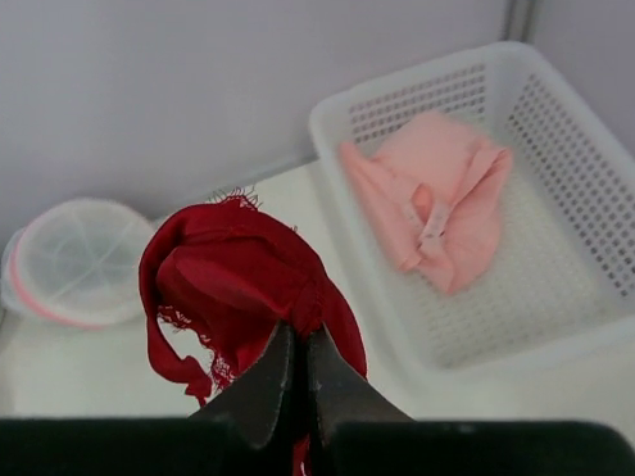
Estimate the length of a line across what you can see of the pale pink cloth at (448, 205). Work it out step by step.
Physical span ≈ 19.2 cm
Endpoints: (409, 120), (480, 274)
Span in the image = √((480 - 409)² + (274 - 120)²) = 170 px
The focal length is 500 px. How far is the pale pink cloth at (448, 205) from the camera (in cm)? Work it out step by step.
Distance from the camera = focal length · physical span / span in the image = 500 · 19.2 / 170 = 56.5 cm
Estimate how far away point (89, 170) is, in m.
0.575
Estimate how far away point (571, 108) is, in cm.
50.5
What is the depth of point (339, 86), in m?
0.584
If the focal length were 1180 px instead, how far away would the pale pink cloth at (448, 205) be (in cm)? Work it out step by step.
Distance from the camera = focal length · physical span / span in the image = 1180 · 19.2 / 170 = 133.3 cm
